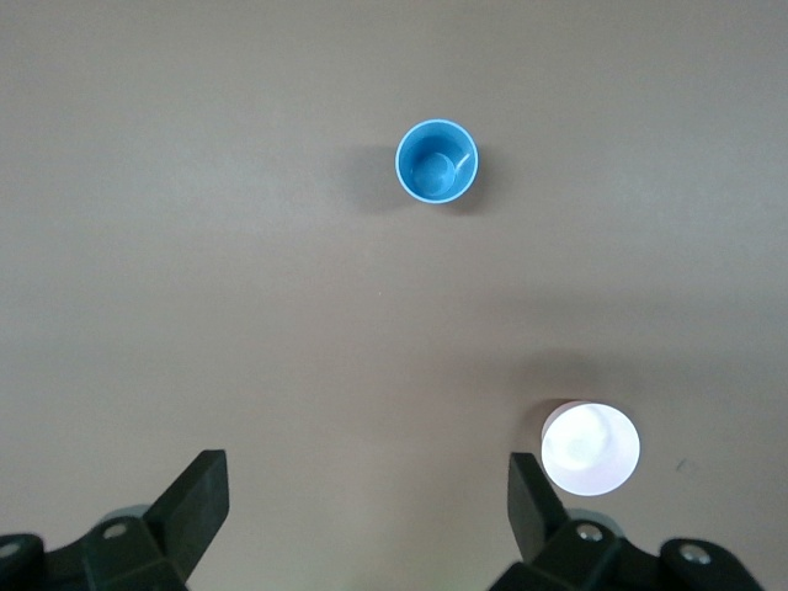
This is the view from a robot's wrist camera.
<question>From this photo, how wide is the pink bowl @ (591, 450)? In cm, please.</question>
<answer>Something like 13 centimetres.</answer>
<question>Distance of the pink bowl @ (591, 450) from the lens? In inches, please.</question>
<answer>About 24 inches from the camera.</answer>
